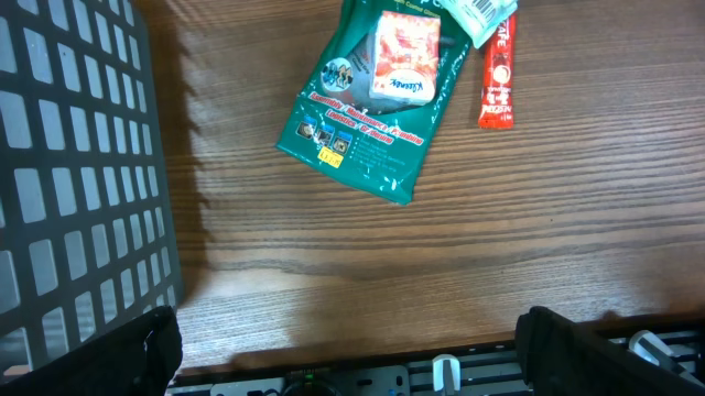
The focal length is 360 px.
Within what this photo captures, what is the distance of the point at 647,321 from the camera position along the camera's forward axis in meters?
0.378

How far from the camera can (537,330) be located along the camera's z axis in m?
0.089

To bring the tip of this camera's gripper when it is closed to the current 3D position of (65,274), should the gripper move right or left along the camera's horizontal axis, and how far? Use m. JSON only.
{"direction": "left", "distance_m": 0.152}

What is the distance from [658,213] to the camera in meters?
0.365

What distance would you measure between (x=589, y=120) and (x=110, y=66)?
0.424 metres

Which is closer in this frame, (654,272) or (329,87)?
(329,87)

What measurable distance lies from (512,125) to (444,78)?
0.087m

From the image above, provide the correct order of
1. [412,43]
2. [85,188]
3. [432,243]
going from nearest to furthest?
[85,188] < [412,43] < [432,243]

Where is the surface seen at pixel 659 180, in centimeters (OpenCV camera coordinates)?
(31.3, -1.9, 36.2)

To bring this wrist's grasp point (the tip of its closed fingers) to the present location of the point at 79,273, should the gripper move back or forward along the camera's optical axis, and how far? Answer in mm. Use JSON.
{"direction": "forward", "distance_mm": 104}

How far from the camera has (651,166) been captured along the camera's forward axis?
360 mm

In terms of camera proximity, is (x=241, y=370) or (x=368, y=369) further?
(x=241, y=370)

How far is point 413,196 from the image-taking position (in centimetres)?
36.2

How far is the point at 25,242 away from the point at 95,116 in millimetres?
99

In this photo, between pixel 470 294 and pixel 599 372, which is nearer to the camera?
pixel 599 372

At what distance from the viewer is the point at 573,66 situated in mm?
350

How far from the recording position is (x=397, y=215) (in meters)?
0.364

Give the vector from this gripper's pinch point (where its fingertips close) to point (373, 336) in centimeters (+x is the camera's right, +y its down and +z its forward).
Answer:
(2.3, 11.1, 28.3)

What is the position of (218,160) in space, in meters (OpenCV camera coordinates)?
(-0.135, -0.039, 0.357)

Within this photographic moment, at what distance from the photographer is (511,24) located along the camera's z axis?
1.100ft

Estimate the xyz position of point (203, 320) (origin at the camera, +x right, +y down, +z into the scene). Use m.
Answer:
(-0.158, 0.128, 0.375)

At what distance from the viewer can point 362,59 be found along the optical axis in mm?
320

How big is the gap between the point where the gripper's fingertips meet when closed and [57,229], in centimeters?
18.0

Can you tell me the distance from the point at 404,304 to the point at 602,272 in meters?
0.210

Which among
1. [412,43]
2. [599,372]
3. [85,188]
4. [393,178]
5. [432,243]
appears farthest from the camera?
[432,243]

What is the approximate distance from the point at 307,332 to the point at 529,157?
11.46 inches

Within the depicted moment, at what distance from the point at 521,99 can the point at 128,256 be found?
36.9 centimetres
